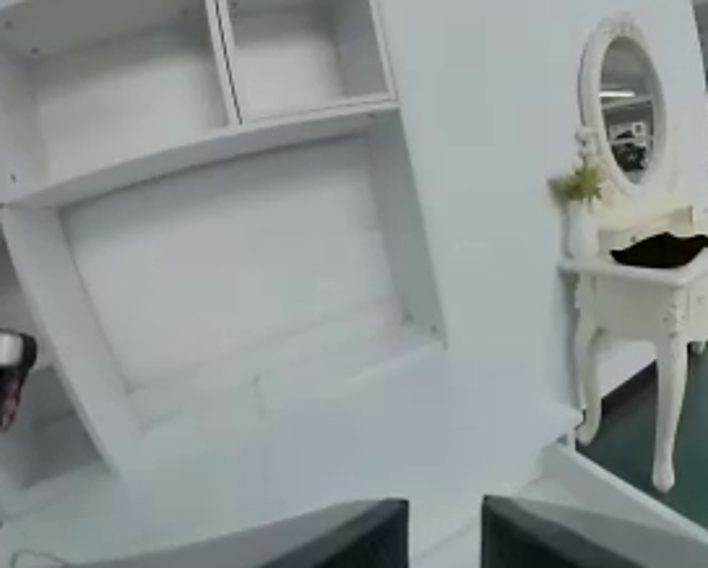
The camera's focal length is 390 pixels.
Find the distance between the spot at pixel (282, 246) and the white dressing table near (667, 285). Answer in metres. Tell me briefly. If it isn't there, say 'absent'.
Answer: The distance is about 0.984 m.
